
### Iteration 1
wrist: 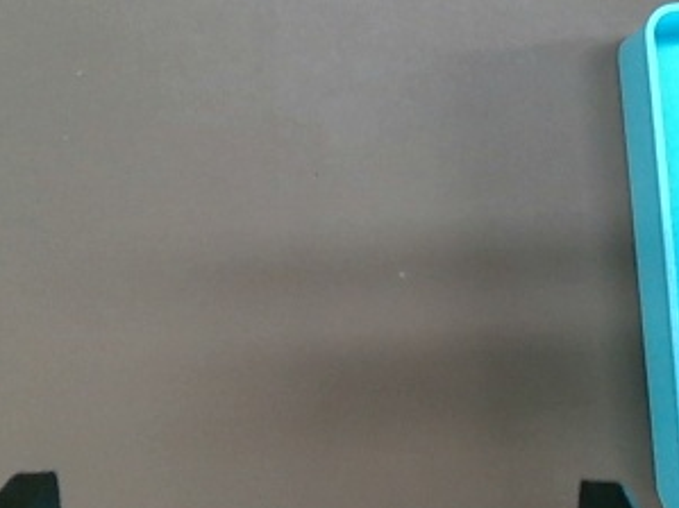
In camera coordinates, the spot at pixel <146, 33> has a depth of 54.2 cm.
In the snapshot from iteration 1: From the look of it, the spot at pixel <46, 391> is 58.6 cm from the camera.
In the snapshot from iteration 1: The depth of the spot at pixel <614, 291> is 54.7 cm.

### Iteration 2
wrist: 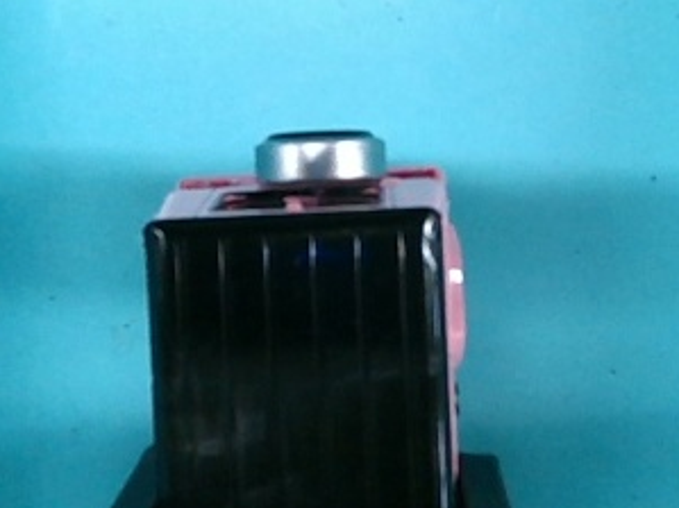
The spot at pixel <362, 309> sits 12.5 cm from the camera.
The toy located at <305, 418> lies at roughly 12.7 cm from the camera.
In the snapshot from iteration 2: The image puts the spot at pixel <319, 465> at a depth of 12.8 cm.
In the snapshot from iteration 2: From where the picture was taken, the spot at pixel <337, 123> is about 20.4 cm away.
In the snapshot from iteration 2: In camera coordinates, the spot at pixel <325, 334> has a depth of 12.5 cm.
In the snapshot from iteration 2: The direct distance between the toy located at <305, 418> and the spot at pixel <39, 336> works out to 10.7 cm.
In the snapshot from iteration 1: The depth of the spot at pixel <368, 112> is 53.9 cm.
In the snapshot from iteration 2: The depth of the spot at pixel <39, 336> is 21.1 cm.
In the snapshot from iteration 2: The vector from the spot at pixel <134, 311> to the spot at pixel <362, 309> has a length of 10.0 cm.
